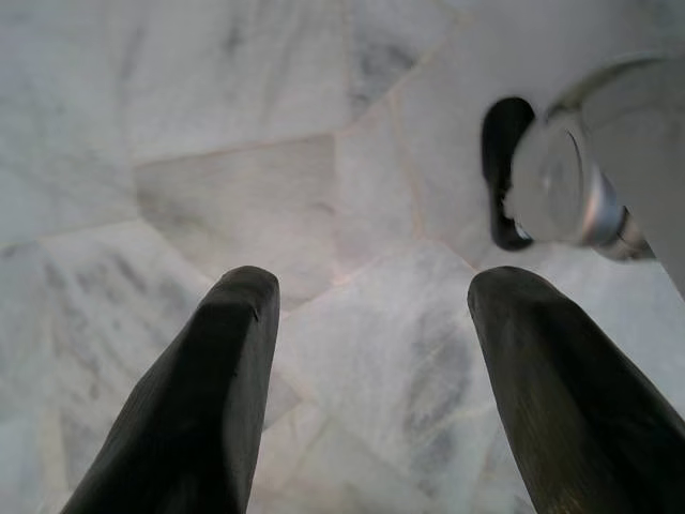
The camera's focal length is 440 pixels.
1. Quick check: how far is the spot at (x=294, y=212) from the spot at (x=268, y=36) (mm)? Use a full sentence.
The direct distance between the spot at (x=294, y=212) and the spot at (x=268, y=36) works out to 244 mm.
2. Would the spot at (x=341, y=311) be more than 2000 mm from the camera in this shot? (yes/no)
no
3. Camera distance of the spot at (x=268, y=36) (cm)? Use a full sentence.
Seen from the camera, the spot at (x=268, y=36) lies at a depth of 59.5 cm.
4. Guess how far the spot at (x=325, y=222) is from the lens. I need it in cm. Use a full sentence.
The spot at (x=325, y=222) has a depth from the camera of 63.6 cm.
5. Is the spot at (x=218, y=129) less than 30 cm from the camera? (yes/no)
no
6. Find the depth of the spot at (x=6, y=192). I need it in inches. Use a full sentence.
Seen from the camera, the spot at (x=6, y=192) lies at a depth of 30.5 in.
